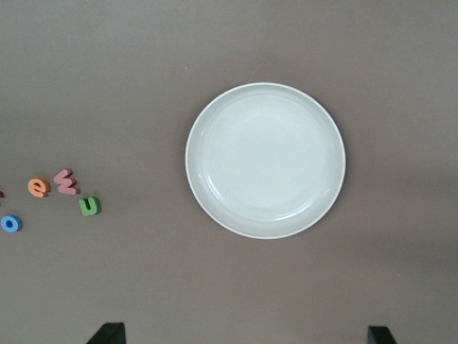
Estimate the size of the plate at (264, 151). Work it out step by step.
True span ≈ 19.9 cm
Edge pixels: (186, 160), (345, 160)
Span in the image = 345 - 186 = 159 px
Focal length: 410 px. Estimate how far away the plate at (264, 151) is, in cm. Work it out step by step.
Depth = focal length × true span / span in the image = 410 × 19.9 / 159 = 51.3 cm
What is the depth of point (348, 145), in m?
0.521
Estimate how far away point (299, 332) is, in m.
0.604
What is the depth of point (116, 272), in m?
0.597
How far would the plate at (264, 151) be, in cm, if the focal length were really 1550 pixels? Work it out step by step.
Depth = focal length × true span / span in the image = 1550 × 19.9 / 159 = 194.0 cm
